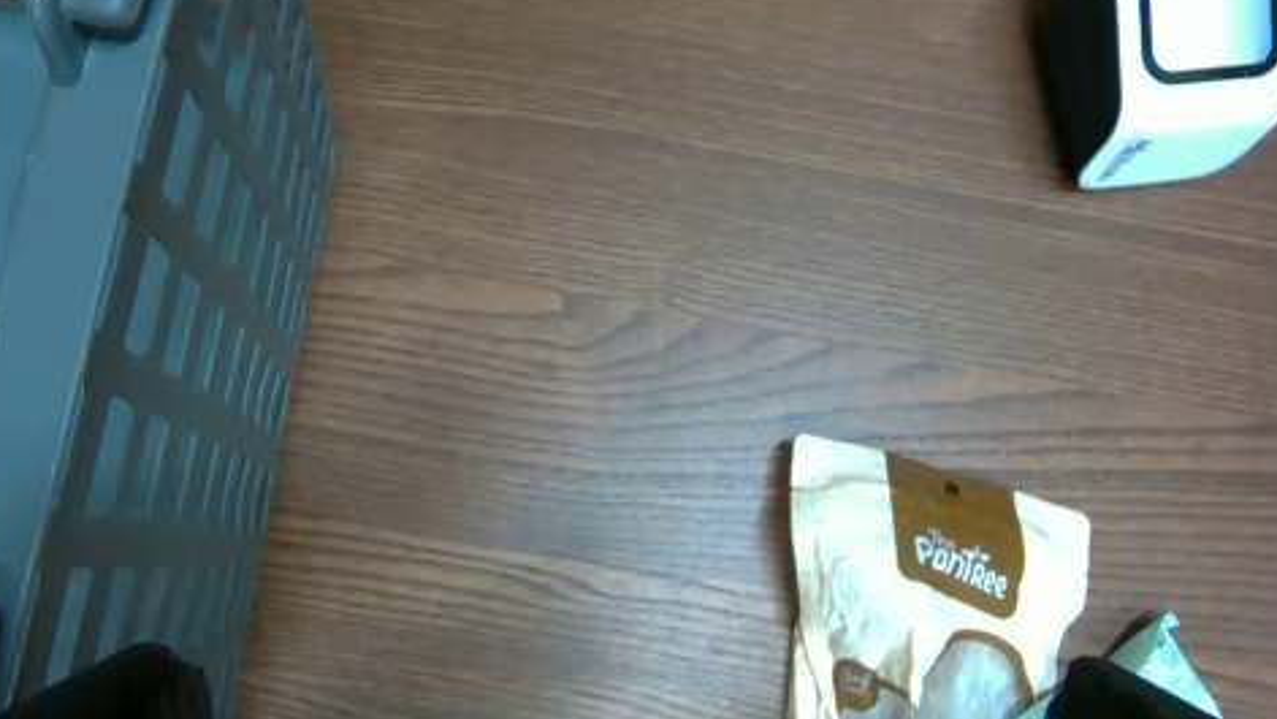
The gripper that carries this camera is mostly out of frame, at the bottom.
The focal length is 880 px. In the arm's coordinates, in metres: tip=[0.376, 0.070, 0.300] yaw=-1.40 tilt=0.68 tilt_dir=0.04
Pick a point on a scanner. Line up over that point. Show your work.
Scanner: at (1186, 17)
Spot straight below the gripper: (545, 610)
Gap right in the image ~ 0.281 m
Gap up in the image ~ 0.262 m
Image right, in the arm's axes = (cos(yaw), sin(yaw)) = (cos(-1.40), sin(-1.40)) = (0.170, -0.985)
Image up, in the arm's axes = (-sin(yaw), cos(yaw)) = (0.985, 0.170)
Move = gap right * image right + gap up * image up = 0.281 * (0.170, -0.985) + 0.262 * (0.985, 0.170) = (0.306, -0.232) m
New position = tip + move = (0.376, 0.070) + (0.306, -0.232) = (0.682, -0.162) m
Length of the move = sqrt(0.306**2 + (-0.232)**2) = 0.384 m
Lined up already (within 0.02 m)? 0.384 >= 0.02, so no
